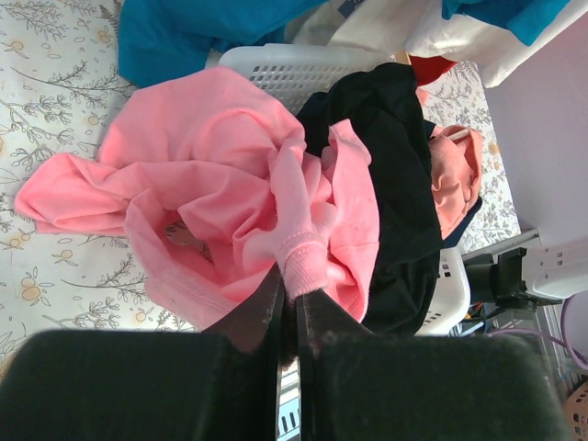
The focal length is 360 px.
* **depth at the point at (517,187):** 802mm
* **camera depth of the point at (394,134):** 391mm
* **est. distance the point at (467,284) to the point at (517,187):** 480mm
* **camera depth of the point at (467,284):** 451mm
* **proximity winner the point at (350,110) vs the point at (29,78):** The point at (29,78)
